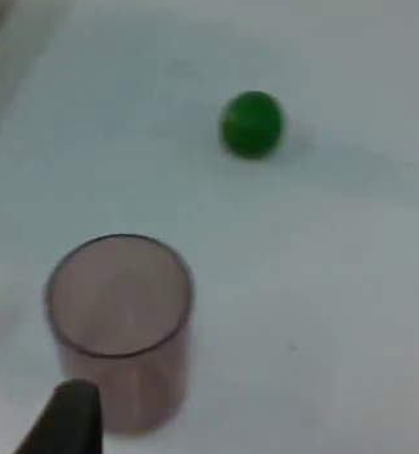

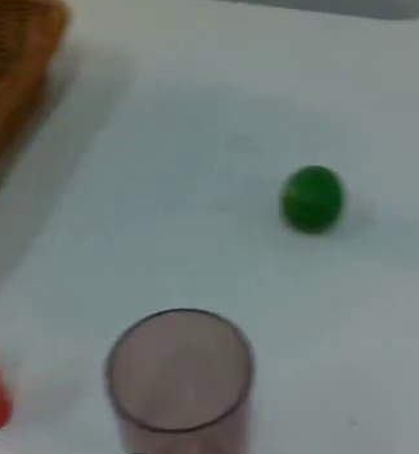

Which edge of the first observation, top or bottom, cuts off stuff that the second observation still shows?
Top.
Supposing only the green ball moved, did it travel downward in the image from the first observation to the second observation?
Yes.
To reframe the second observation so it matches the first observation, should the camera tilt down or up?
Down.
